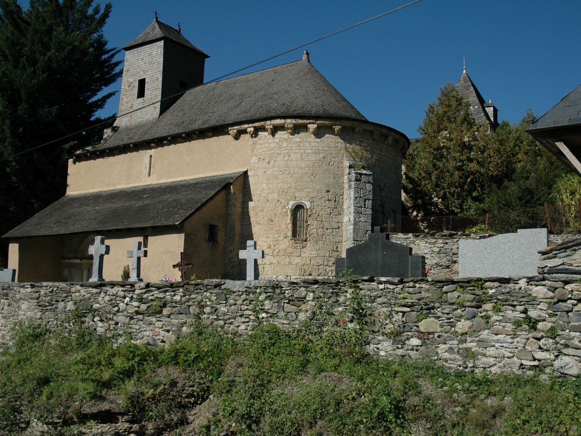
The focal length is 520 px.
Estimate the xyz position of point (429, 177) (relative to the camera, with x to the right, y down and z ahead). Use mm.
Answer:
(5588, -1640, 20778)

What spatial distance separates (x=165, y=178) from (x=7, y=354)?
307 inches

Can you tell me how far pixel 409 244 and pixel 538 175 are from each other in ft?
19.7

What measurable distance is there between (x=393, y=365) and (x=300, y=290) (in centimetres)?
217

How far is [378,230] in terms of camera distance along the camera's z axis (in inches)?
443

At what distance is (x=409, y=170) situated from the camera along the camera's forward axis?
2167 centimetres

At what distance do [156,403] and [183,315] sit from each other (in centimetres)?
216

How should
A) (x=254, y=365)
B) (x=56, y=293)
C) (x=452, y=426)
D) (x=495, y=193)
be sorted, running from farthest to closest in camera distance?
(x=495, y=193)
(x=56, y=293)
(x=254, y=365)
(x=452, y=426)

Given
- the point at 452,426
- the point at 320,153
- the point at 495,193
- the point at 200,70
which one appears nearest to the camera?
the point at 452,426

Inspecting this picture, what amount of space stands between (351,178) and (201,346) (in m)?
7.61

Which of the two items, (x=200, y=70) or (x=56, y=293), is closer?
(x=56, y=293)

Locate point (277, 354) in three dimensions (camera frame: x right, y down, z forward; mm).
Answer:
(-214, 2283, 8736)

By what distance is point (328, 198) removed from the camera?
15358mm

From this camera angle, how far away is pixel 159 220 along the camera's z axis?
14.7 meters

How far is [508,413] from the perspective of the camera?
252 inches

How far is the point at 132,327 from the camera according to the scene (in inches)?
432

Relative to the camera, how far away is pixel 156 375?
9.11 metres

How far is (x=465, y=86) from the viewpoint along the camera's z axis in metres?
31.8

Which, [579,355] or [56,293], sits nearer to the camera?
[579,355]

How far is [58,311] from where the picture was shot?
12.4m

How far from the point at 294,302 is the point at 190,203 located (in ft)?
22.9

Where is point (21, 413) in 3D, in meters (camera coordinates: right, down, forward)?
(-4.79, 3.49, 9.45)

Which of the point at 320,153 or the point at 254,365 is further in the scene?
the point at 320,153
